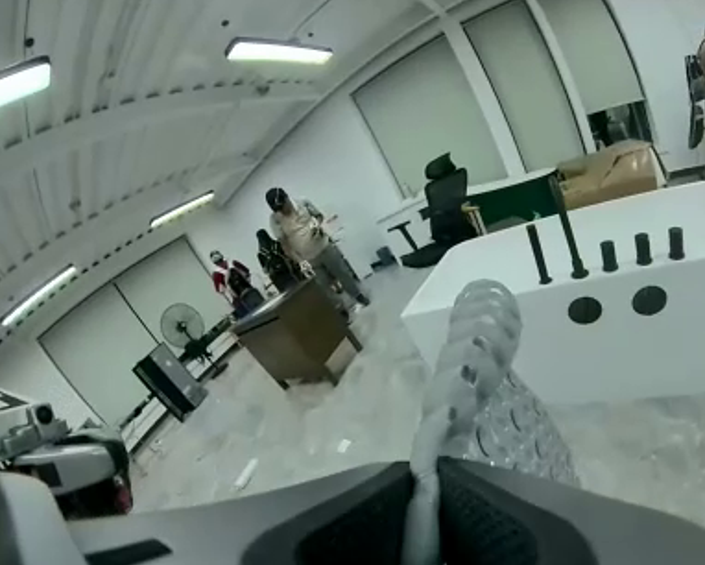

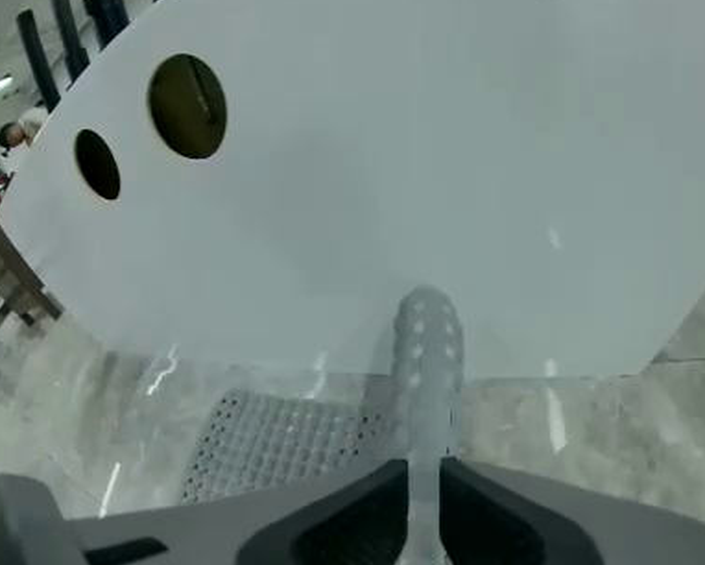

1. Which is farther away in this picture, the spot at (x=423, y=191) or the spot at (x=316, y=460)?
spot at (x=316, y=460)
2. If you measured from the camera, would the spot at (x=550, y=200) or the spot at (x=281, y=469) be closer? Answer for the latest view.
spot at (x=550, y=200)
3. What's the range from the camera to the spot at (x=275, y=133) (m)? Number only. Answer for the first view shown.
4.47
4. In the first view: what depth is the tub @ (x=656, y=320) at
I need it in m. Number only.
0.51
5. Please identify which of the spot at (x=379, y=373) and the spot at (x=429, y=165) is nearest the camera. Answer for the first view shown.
spot at (x=379, y=373)
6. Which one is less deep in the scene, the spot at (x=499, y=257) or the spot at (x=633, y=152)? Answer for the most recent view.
spot at (x=633, y=152)
